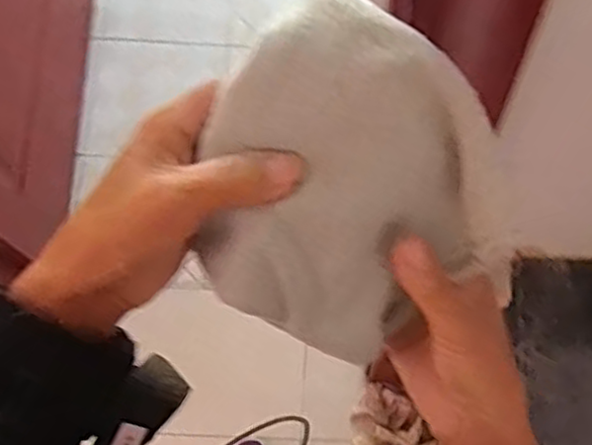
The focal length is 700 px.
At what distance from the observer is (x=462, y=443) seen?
345 mm

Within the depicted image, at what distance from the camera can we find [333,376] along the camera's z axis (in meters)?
1.418

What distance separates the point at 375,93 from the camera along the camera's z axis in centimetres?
30.1

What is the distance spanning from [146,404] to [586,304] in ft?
1.531

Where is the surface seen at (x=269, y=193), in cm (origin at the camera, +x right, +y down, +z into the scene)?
(-1.1, -1.1, 32.1)

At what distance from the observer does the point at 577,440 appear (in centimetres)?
60.9

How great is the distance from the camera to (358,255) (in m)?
0.330

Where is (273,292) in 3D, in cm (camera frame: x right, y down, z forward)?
(-1.0, 3.5, 33.3)

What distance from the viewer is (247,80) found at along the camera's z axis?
12.45 inches

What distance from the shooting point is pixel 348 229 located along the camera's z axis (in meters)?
0.323

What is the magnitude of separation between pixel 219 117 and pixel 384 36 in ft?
0.265

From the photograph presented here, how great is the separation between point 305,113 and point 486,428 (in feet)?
0.583

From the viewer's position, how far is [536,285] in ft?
2.182

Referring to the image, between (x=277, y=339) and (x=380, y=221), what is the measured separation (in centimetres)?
116.4

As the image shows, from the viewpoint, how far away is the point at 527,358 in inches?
25.07

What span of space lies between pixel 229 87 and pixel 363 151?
6.5cm

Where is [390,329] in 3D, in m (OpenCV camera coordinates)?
(0.054, 0.061, 0.379)
